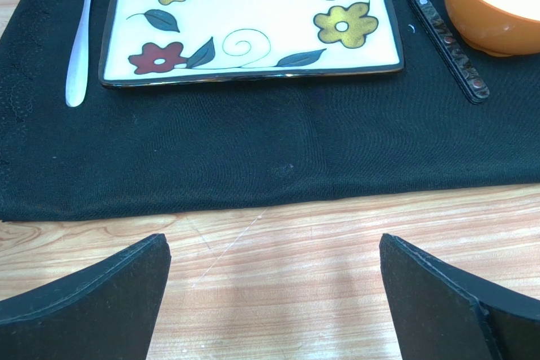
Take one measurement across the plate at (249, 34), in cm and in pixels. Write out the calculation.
True size ~ 21.3 cm
Edges: (102, 43), (400, 43)
Apparent size = 400 - 102 = 298 px
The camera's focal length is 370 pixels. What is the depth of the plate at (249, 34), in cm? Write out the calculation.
Depth = focal length * true size / apparent size = 370 * 21.3 / 298 = 26.4 cm
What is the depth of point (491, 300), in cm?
8.0
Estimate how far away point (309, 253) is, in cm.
21.7
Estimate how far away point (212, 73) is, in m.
0.246
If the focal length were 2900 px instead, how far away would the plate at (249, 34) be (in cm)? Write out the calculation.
Depth = focal length * true size / apparent size = 2900 * 21.3 / 298 = 207.3 cm
